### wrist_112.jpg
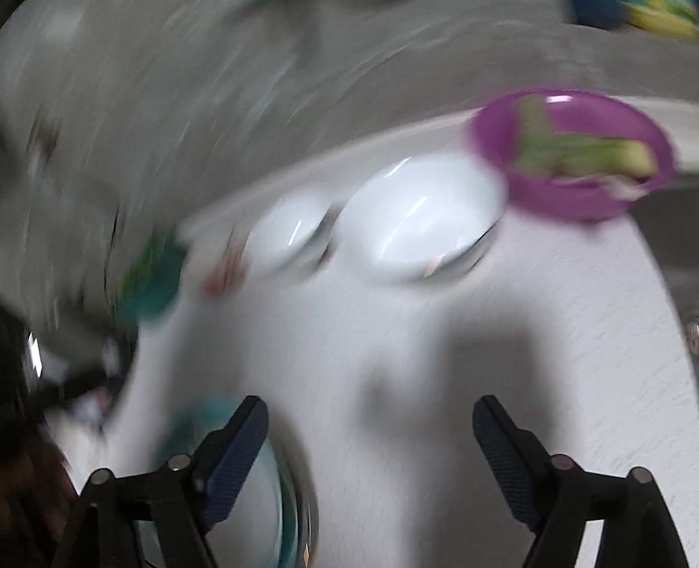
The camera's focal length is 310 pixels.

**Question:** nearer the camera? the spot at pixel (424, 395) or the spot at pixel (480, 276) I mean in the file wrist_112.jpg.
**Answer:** spot at pixel (424, 395)

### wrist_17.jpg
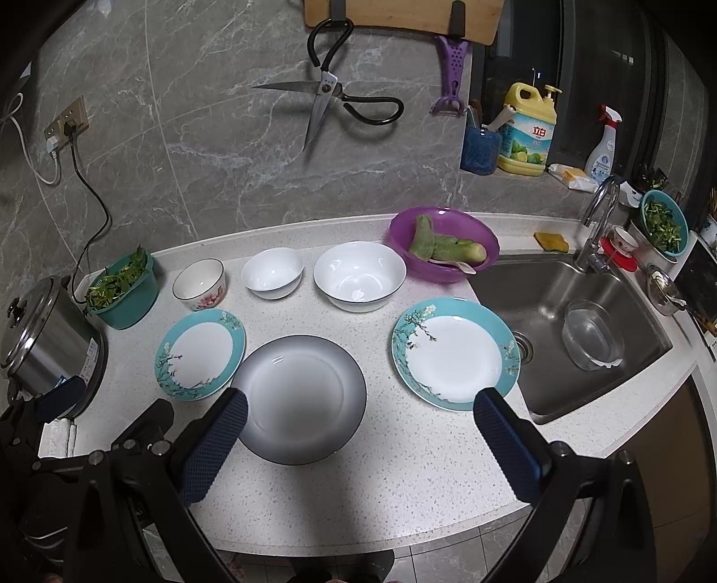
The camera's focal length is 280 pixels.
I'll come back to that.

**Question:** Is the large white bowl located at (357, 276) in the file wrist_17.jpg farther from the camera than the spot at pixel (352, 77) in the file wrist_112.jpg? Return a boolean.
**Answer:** true

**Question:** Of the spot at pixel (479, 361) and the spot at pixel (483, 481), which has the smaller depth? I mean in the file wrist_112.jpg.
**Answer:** spot at pixel (483, 481)

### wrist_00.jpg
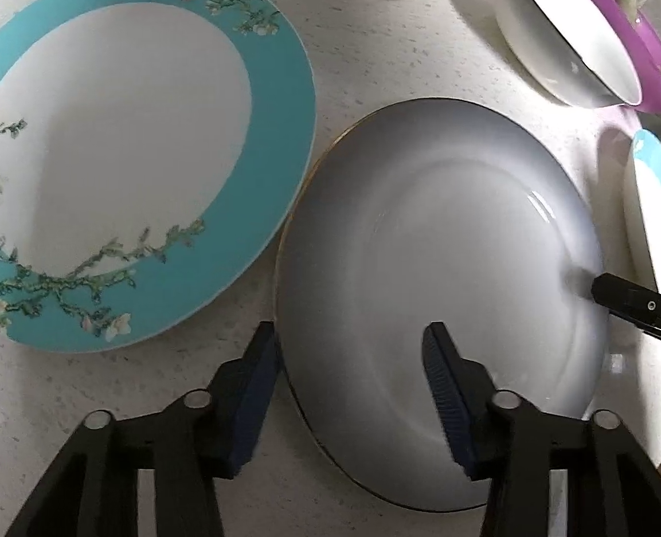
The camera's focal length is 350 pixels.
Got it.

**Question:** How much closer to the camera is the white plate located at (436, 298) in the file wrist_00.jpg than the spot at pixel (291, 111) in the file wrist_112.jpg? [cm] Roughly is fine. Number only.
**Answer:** 23

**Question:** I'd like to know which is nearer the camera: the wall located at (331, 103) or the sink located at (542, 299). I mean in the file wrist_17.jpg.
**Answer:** wall

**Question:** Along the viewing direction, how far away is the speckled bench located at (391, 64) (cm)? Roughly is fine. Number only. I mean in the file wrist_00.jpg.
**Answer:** 16

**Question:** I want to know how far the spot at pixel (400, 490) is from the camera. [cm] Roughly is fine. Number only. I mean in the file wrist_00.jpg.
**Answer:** 12

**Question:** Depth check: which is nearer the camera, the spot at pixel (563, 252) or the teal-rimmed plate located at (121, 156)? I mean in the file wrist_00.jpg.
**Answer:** teal-rimmed plate located at (121, 156)

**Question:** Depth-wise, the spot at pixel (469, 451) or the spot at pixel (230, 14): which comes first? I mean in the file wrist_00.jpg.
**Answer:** spot at pixel (469, 451)

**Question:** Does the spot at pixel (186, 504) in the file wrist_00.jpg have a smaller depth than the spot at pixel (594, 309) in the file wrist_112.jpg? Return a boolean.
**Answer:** true

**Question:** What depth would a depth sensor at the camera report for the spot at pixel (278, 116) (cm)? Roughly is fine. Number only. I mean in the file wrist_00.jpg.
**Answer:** 13

